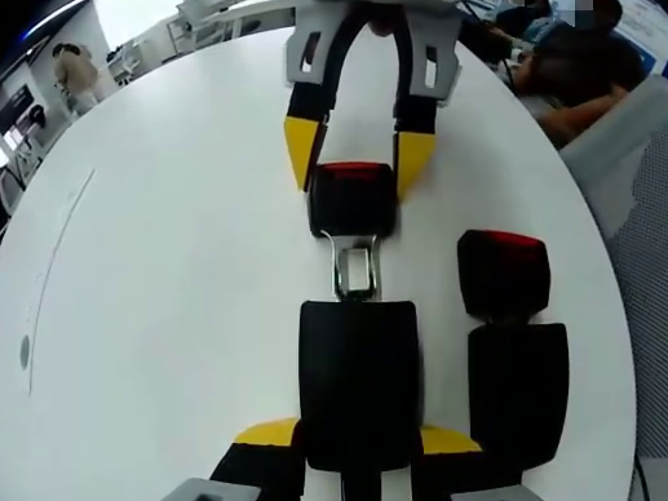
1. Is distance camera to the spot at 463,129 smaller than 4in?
No.
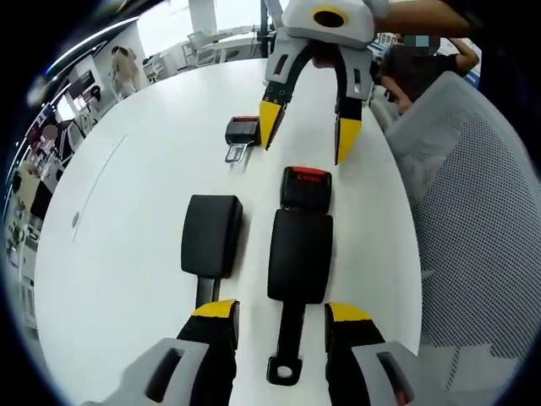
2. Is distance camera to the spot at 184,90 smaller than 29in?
Yes.
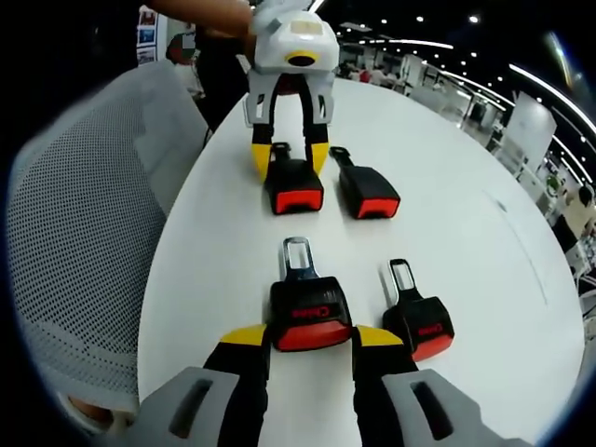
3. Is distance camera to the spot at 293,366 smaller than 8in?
Yes.
